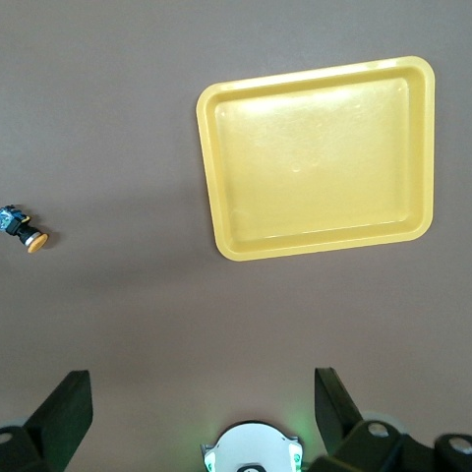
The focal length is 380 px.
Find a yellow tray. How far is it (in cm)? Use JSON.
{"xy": [319, 156], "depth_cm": 57.6}
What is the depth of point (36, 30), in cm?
53.3
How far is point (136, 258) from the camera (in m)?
0.63
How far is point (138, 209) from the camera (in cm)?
60.4
